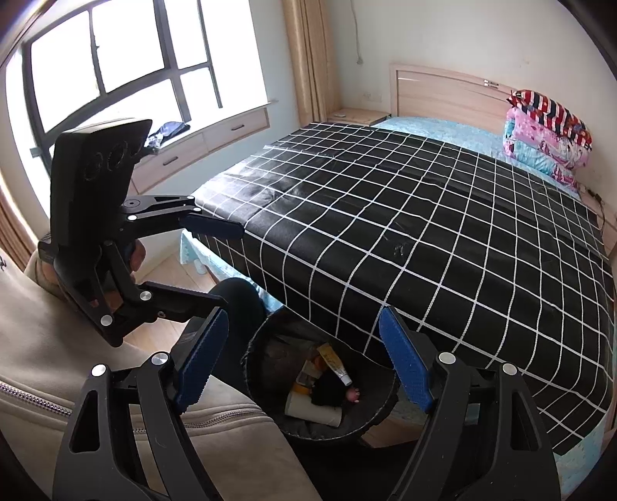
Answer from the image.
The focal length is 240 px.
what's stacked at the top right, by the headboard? a pile of folded patterned bedding
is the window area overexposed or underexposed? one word Overexposed
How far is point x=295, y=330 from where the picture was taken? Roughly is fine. Point x=295, y=330 sits about 0.40 m away.
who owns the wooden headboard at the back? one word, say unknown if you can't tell Unknown
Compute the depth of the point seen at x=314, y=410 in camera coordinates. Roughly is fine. It's 0.33 m away.
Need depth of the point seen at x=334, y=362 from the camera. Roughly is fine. Around 0.38 m.
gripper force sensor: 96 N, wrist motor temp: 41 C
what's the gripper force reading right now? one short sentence The gripper force reads 96 N.
